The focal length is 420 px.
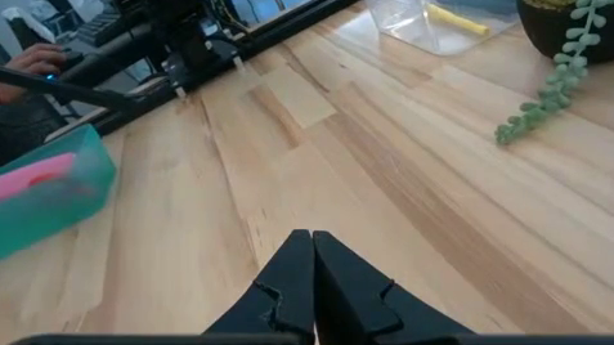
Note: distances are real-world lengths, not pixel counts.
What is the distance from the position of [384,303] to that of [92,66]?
3.545 ft

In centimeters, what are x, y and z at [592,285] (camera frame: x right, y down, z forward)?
(14.3, 5.6, 21.9)

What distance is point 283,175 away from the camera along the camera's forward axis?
1.292 ft

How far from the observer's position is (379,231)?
0.30 meters

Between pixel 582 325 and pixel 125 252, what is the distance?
14.04 inches

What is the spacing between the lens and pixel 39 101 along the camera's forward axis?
72.5cm

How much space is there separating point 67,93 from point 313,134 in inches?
17.55

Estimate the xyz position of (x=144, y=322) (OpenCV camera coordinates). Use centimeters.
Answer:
(-12.4, 11.4, 30.8)

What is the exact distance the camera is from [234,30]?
0.76m

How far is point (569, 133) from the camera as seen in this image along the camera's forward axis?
1.005ft

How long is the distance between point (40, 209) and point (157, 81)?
1.179 ft

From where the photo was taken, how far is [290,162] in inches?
15.98

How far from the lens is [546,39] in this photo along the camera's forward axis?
0.35m

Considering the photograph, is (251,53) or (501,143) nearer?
(501,143)

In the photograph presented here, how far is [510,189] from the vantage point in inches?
11.23

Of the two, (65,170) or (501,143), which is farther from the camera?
(65,170)

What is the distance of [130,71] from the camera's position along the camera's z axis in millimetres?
1001

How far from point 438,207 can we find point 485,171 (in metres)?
0.04

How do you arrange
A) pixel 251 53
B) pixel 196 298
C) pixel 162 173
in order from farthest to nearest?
pixel 251 53 → pixel 162 173 → pixel 196 298

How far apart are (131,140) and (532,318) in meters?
0.56

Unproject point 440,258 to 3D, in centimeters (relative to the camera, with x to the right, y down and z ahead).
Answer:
(8.1, 5.2, 26.2)

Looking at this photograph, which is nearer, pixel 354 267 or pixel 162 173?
pixel 354 267

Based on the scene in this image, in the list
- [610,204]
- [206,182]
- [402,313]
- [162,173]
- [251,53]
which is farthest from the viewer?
[251,53]
